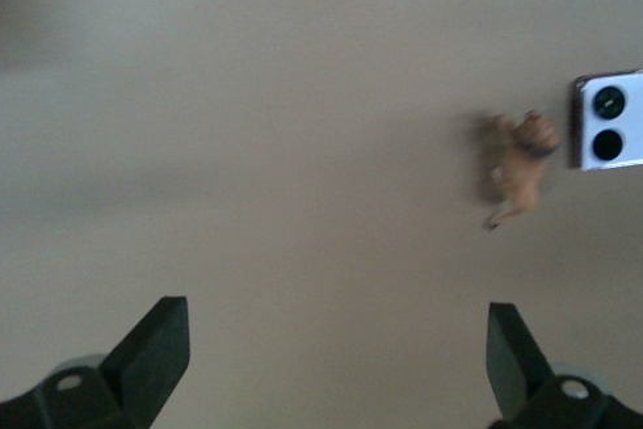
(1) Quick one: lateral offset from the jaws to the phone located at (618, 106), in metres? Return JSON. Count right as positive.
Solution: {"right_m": 0.234}
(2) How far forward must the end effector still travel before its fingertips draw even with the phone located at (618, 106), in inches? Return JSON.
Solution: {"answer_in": 11.8}
